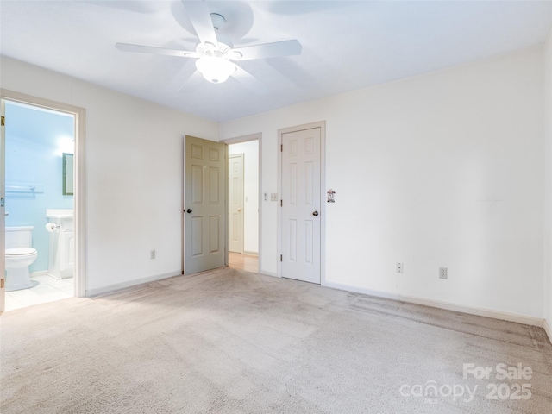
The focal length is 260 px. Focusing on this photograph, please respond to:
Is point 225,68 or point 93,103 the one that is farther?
point 93,103

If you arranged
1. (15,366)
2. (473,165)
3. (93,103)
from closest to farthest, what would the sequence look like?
1. (15,366)
2. (473,165)
3. (93,103)

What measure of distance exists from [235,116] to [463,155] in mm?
3147

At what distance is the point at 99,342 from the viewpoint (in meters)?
2.04

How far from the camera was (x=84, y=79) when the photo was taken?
9.68 feet

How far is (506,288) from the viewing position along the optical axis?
7.99 ft

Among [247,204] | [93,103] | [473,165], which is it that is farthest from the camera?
[247,204]

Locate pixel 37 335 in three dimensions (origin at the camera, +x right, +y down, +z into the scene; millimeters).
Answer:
(-1929, 1043, 2139)

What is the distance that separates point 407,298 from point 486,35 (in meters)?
2.53

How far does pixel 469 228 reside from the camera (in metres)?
2.60

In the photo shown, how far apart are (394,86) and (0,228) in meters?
4.31

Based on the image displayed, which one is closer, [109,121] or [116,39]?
[116,39]

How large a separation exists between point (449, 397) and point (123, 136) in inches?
156

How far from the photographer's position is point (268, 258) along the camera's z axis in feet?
13.3

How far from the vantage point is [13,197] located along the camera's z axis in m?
3.68

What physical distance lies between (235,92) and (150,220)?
205 cm

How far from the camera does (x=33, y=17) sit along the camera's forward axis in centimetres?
194

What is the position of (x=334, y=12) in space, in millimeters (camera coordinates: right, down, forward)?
(413, -1380, 1876)

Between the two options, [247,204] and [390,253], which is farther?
[247,204]

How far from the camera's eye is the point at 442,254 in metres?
2.73

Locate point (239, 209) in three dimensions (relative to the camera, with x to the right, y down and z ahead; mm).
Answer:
(-835, 49, 6023)

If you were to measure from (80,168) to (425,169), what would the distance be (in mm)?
3782

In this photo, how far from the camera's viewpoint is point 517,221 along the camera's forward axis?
2.39 meters
